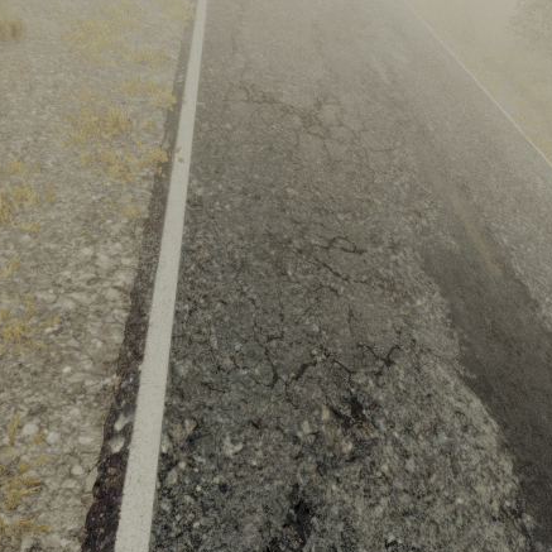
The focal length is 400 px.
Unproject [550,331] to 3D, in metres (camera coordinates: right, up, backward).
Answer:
(2.99, -0.61, -4.10)

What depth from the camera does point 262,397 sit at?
2.95 meters

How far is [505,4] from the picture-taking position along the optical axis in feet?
78.2

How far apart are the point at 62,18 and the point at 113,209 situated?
4.25 meters

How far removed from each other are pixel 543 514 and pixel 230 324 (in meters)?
2.71

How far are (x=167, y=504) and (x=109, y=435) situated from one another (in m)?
0.58

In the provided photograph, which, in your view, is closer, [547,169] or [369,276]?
[369,276]

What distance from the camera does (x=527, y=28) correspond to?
41.3ft

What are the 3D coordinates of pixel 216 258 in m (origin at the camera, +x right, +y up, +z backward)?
(-0.51, 0.16, -3.73)

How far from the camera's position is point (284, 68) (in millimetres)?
6862

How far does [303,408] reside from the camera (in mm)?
2949

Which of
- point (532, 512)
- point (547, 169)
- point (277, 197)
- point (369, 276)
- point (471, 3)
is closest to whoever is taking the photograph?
point (532, 512)

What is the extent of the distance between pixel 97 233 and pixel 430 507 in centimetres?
344

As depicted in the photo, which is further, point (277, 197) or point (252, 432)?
point (277, 197)

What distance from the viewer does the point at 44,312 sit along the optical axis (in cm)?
320

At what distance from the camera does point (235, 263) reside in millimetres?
3734

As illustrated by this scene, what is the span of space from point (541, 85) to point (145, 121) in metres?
13.3

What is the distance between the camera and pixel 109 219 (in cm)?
394

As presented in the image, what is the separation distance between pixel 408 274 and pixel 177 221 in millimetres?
2379

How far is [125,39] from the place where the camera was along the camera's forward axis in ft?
21.1

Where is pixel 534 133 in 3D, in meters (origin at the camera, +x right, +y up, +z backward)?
(6.56, 3.61, -9.40)

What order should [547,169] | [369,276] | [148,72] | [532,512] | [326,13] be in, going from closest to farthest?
1. [532,512]
2. [369,276]
3. [148,72]
4. [547,169]
5. [326,13]

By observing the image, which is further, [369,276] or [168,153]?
[168,153]
